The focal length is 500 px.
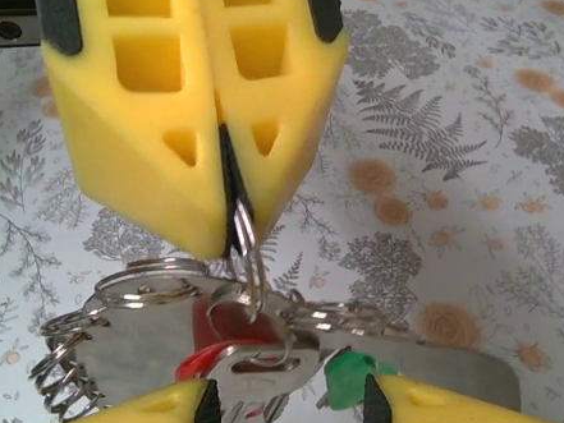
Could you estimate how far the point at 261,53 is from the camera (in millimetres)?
89

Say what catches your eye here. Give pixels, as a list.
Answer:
- keyring [248,256]

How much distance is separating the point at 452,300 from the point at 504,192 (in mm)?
124

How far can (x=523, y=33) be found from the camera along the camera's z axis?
0.581 metres

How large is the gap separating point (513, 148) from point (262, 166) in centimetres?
42.7

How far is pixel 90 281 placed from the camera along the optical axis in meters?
0.350

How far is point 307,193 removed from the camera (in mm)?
407

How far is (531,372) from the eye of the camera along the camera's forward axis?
1.016 ft

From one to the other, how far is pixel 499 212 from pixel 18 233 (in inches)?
14.71

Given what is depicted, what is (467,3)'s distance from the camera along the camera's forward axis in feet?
2.063

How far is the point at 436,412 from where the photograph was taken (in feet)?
0.242

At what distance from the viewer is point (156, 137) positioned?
7.6cm

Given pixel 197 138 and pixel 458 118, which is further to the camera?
pixel 458 118

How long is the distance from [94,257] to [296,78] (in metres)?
0.316

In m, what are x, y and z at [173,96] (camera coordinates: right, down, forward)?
(-0.017, -0.018, 0.078)

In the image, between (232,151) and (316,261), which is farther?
(316,261)

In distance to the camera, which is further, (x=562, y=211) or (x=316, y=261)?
(x=562, y=211)

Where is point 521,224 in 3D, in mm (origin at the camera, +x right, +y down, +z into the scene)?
(188, 10, 389)
